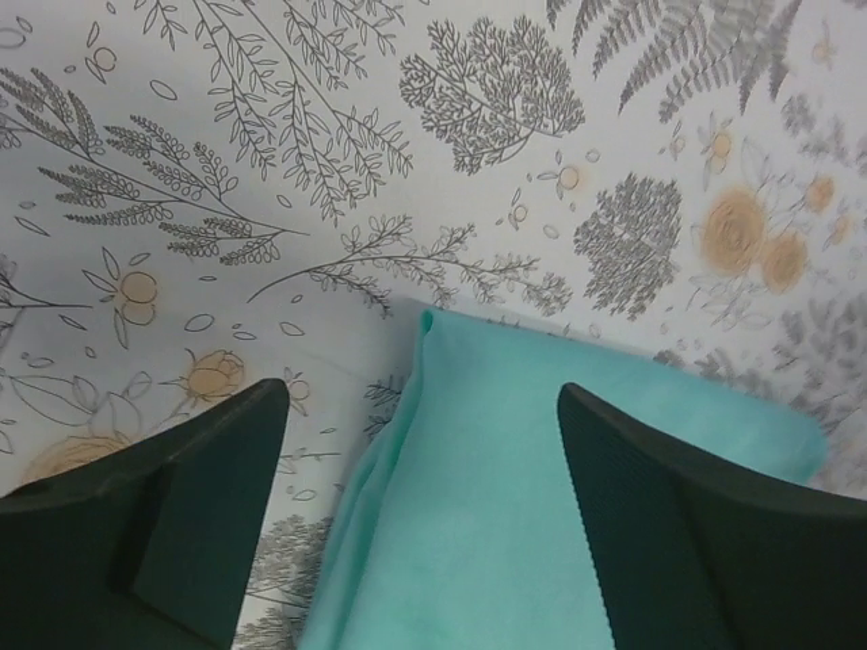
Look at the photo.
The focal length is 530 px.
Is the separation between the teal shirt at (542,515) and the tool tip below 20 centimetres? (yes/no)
Yes
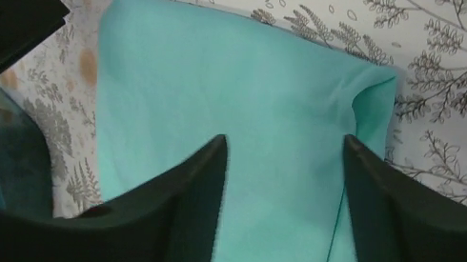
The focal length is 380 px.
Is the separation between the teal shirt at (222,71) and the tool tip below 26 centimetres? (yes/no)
Yes
